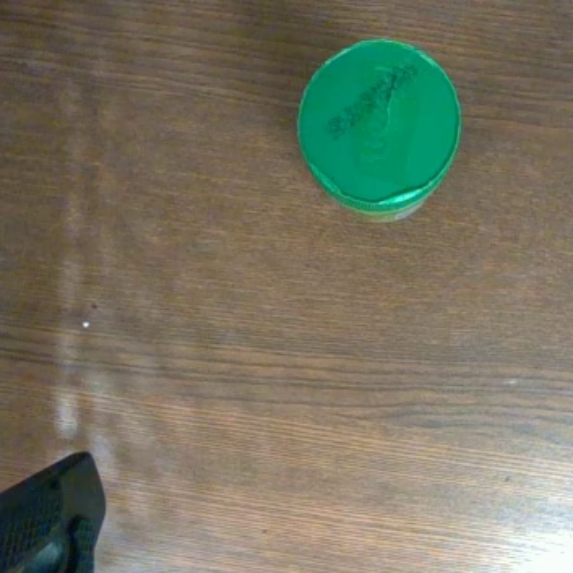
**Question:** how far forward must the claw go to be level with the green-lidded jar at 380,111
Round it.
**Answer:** 15 cm.

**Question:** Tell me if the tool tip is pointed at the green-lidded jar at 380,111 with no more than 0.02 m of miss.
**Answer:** No.

